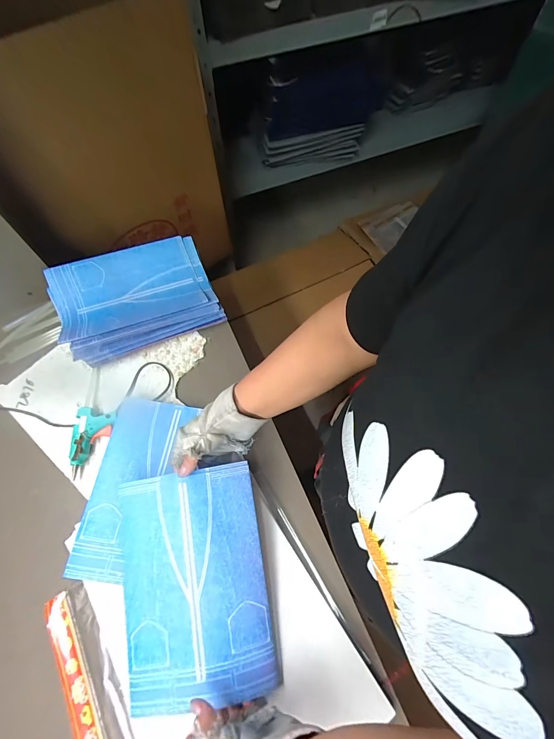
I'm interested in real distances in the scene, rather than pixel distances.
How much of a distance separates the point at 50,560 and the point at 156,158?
1.015m

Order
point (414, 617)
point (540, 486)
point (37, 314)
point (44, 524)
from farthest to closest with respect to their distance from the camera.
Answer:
point (37, 314) → point (44, 524) → point (414, 617) → point (540, 486)

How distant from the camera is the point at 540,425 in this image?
0.455 ft

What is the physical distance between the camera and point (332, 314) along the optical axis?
1.204ft

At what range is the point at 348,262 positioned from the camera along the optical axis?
1.138 metres

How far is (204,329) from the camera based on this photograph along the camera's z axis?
68.7cm

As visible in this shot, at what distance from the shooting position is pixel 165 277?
0.715m

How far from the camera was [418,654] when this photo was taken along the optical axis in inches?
6.80

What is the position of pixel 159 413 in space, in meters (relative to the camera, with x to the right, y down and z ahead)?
(-0.213, 0.079, 0.585)

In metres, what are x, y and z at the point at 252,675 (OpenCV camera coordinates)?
(-0.032, 0.395, 0.417)

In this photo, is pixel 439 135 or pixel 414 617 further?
pixel 439 135

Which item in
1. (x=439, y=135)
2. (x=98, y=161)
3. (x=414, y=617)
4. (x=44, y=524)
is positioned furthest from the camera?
(x=439, y=135)

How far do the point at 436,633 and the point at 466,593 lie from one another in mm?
28

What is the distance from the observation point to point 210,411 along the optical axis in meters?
0.470

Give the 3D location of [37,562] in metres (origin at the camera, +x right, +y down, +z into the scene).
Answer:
(-0.433, 0.349, 0.582)

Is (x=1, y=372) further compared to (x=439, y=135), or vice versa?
(x=439, y=135)

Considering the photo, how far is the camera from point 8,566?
0.568m

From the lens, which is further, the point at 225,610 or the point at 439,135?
the point at 439,135

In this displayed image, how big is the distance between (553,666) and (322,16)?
5.126 ft

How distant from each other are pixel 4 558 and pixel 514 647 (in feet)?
2.490

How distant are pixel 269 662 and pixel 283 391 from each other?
1.171 ft

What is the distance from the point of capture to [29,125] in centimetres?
80.8

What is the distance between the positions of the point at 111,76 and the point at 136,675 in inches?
44.10
